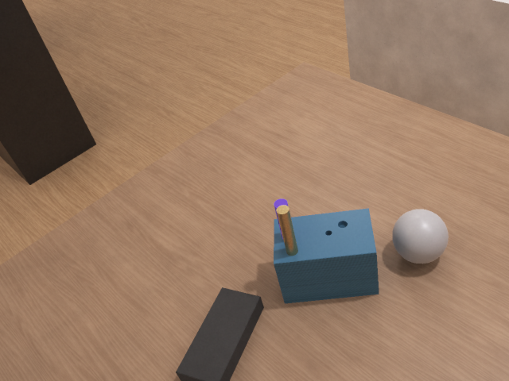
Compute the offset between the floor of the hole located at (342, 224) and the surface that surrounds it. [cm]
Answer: 0.6 cm
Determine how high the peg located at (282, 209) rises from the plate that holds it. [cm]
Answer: 6.8 cm
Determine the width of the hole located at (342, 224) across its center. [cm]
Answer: 1.1 cm
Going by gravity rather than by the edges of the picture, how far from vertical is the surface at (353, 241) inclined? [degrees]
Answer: 90°
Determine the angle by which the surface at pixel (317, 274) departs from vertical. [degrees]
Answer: 0°
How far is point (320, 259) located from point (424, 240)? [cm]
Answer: 12.6 cm
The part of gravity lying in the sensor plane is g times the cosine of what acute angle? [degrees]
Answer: 42°
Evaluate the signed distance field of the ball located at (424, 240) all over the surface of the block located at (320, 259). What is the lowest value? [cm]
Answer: 2.5 cm
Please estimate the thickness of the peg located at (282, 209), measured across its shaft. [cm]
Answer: 1.3 cm
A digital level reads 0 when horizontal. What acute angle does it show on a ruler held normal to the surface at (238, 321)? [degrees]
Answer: 90°
